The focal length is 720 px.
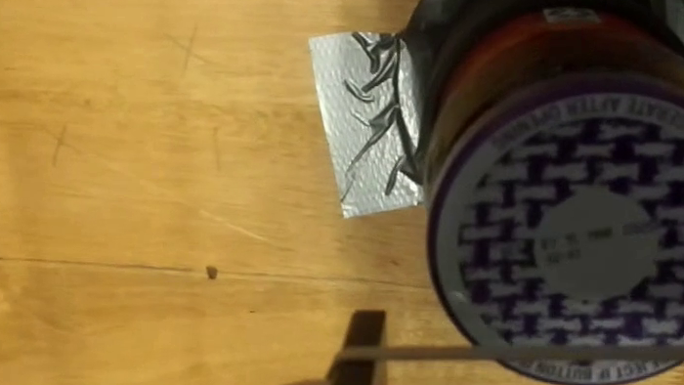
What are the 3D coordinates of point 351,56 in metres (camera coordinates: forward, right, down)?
(0.265, 0.004, -0.049)

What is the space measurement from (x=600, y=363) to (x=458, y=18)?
12.5 cm

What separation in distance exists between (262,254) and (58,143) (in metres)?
0.089

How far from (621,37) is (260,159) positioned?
16.6 centimetres

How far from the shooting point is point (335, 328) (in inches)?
12.22

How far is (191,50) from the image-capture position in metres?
0.276

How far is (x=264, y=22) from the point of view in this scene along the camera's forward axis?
0.268 meters

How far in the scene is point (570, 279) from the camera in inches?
5.36

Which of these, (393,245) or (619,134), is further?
(393,245)

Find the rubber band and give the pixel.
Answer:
[403, 353]

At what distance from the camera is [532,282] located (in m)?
0.138

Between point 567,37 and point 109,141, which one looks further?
point 109,141

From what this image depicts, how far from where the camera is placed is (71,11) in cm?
27.9

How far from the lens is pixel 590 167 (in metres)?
0.127

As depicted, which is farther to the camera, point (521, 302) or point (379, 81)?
point (379, 81)

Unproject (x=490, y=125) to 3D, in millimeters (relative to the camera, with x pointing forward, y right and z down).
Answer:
(128, 27, -12)

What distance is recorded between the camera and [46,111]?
0.296 m

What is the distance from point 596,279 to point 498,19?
0.087 m
